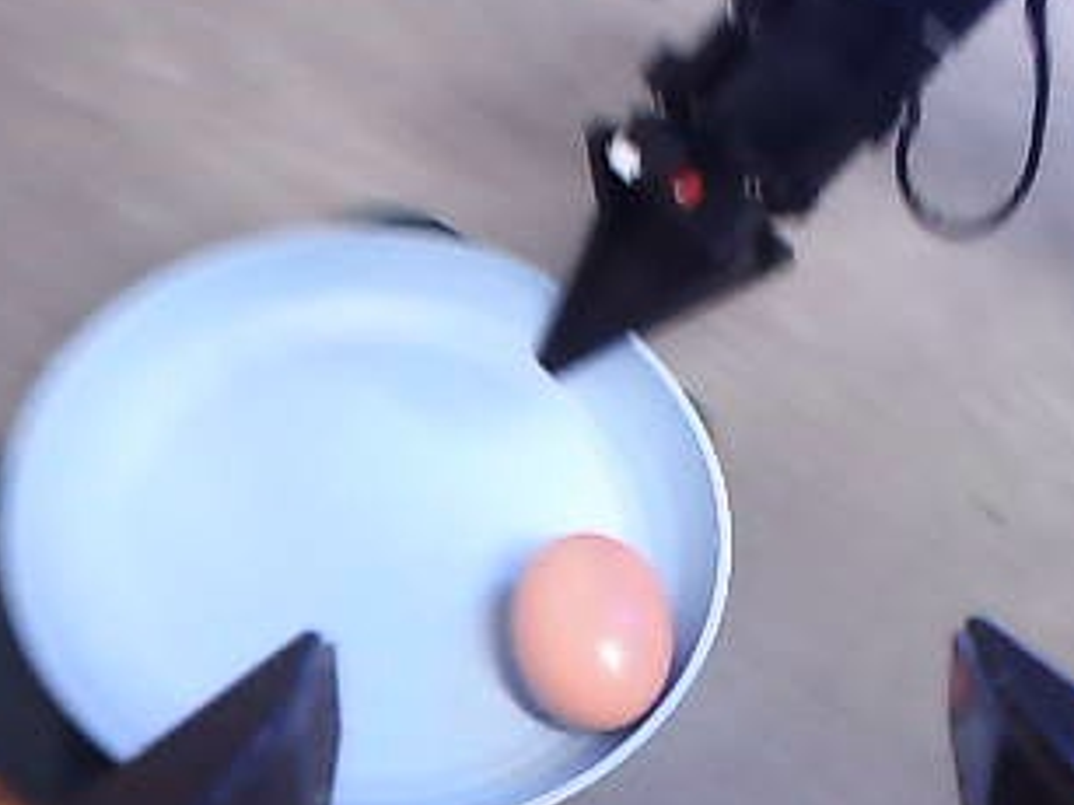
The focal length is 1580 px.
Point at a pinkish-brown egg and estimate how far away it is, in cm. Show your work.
Pixel: (589, 621)
Endpoints: (592, 533), (592, 729)
Apparent span = 729 - 533 = 196 px
True span ≈ 6.0 cm
Distance = focal length * true span / apparent span = 1580 * 6.0 / 196 = 48.4 cm
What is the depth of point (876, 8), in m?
0.420
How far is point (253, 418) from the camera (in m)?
0.541
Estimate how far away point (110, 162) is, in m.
0.621
